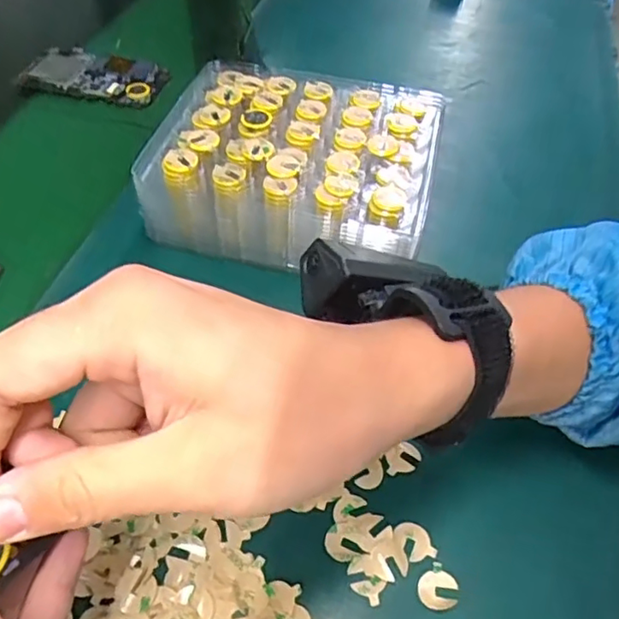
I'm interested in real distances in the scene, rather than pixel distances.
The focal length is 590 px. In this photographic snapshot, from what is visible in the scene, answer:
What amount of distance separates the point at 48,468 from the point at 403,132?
29.4 cm

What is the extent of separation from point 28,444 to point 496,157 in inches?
15.99

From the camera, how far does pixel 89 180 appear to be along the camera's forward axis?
453 mm

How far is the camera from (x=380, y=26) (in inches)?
23.83

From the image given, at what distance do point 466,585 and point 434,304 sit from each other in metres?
0.138

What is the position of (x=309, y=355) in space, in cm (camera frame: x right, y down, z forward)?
(0.0, 1.4, 18.2)

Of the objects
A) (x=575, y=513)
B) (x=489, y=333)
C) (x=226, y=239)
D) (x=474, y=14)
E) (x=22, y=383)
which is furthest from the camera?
(x=474, y=14)

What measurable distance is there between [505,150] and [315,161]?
0.647ft

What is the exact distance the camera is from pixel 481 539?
278mm

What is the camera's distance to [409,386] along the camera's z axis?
192mm

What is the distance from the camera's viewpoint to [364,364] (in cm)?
19.0

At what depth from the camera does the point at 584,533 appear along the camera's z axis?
27.9 centimetres

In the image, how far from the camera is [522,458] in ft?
0.976

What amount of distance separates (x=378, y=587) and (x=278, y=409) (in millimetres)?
136

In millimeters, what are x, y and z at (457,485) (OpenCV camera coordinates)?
(73, 87, 290)

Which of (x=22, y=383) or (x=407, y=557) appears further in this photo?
(x=407, y=557)

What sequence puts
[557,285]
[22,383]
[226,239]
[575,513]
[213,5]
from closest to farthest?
1. [22,383]
2. [557,285]
3. [575,513]
4. [226,239]
5. [213,5]

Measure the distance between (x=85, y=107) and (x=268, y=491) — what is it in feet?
1.358

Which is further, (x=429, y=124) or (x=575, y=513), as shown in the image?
(x=429, y=124)

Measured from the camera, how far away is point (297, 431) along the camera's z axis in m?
0.174

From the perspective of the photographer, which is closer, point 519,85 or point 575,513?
point 575,513

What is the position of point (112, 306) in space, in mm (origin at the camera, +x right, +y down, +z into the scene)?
(-54, -1, 162)

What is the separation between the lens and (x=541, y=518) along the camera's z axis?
0.930 ft
